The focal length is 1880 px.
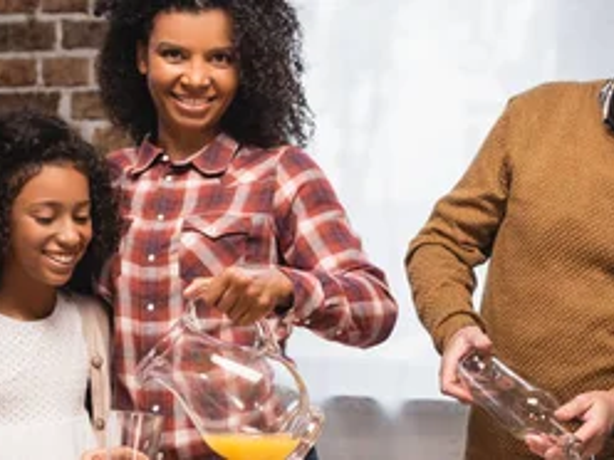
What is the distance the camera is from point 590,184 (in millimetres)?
2254

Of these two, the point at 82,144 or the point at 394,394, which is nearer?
the point at 82,144

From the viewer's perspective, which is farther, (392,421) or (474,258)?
(392,421)

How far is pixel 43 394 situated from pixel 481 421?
0.54 metres

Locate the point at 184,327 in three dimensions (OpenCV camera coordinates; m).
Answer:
(-0.12, 0.10, 1.89)

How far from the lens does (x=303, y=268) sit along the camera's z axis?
2.27 metres

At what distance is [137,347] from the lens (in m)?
2.25

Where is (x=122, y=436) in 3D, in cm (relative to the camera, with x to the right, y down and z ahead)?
(-16, 18, 166)

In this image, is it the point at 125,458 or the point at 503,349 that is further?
the point at 503,349

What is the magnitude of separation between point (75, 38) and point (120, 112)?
43.6 inches

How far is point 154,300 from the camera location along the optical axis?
7.37ft

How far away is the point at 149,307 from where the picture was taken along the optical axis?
88.5 inches

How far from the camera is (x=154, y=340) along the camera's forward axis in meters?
2.24

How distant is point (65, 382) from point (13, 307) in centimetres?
12

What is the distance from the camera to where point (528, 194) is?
228cm

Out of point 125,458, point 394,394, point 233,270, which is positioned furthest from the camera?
point 394,394

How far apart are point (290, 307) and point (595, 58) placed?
1479 millimetres

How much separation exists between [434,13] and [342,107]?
0.25m

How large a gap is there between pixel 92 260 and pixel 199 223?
0.17 meters

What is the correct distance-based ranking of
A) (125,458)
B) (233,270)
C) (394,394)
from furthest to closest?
(394,394), (233,270), (125,458)

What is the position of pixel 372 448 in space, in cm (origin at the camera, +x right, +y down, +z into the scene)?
(12, 41, 353)

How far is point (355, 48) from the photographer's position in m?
3.52

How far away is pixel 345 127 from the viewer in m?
3.54
